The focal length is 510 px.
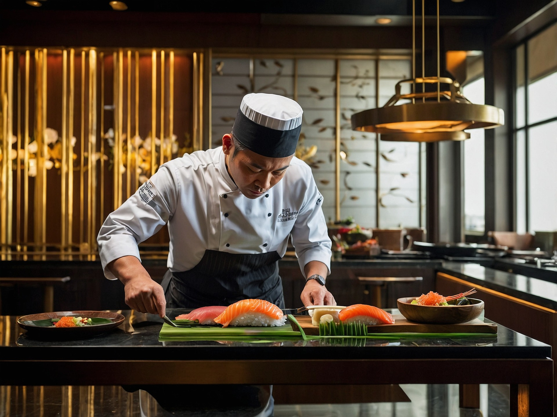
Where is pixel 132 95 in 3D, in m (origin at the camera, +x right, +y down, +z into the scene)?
(-1.81, -1.40, 6.36)

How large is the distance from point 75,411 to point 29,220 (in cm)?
495

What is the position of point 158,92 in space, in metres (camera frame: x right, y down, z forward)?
(-1.51, -1.46, 6.43)

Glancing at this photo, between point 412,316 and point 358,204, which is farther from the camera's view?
point 358,204

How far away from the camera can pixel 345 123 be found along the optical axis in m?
6.68

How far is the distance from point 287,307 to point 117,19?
4.45 metres

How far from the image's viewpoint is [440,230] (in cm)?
673

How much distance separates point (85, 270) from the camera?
11.6 feet

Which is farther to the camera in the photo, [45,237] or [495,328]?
[45,237]

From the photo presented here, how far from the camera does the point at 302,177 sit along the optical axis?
207cm

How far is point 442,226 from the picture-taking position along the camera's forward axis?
6762 millimetres

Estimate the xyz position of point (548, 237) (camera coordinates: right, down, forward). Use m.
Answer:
(2.77, 0.30, 5.26)

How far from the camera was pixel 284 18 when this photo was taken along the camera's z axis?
6055 mm

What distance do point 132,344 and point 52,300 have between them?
252cm

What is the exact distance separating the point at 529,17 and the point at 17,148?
239 inches

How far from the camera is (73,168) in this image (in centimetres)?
628

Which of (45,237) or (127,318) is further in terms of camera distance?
(45,237)

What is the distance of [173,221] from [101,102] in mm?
4786

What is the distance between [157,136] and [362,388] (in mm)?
4692

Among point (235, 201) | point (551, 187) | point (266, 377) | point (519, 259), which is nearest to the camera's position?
point (266, 377)

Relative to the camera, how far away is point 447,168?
6.83 meters

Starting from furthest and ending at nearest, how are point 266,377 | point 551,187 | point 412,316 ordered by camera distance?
1. point 551,187
2. point 412,316
3. point 266,377

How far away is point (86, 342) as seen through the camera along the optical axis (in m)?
1.32
